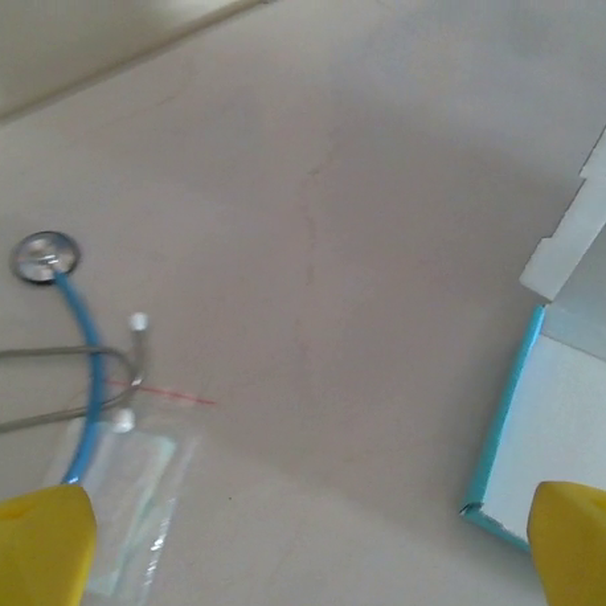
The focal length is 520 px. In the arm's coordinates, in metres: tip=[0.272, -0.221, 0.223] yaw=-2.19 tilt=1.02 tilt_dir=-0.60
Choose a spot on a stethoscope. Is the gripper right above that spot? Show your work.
Stethoscope: pixel (45, 257)
Going straight down, the gripper lands at: (323, 600)
Error right in the image ~ -0.198 m
Error up in the image ~ 0.222 m
Image right, in the arm's axes = (cos(yaw), sin(yaw)) = (cos(-2.19), sin(-2.19)) = (-0.580, -0.814)
Image up, in the arm's axes = (-sin(yaw), cos(yaw)) = (0.814, -0.580)
Move = error right * image right + error up * image up = -0.198 * (-0.580, -0.814) + 0.222 * (0.814, -0.580) = (0.296, 0.032) m
New position = tip + move = (0.272, -0.221) + (0.296, 0.032) = (0.568, -0.189) m
Length of the move = sqrt(0.296**2 + 0.032**2) = 0.298 m
Lined up (within 0.02 m)? 0.298 >= 0.02, so no
